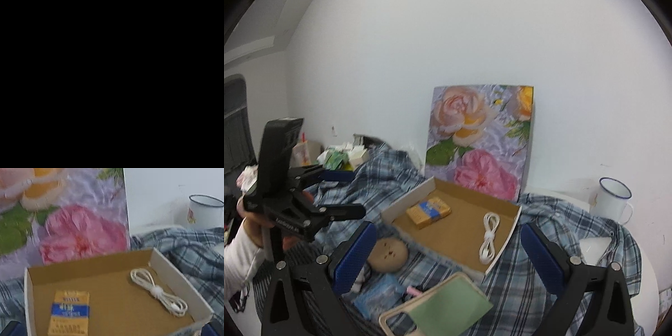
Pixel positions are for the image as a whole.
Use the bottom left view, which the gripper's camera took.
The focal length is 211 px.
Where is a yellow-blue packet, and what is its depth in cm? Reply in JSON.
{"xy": [69, 314], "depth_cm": 28.1}
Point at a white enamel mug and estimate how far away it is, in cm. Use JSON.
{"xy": [206, 213], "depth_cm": 51.1}
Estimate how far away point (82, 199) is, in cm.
38.9
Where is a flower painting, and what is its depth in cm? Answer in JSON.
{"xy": [52, 192], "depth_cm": 36.4}
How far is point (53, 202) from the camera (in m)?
0.371
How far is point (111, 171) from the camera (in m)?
0.395
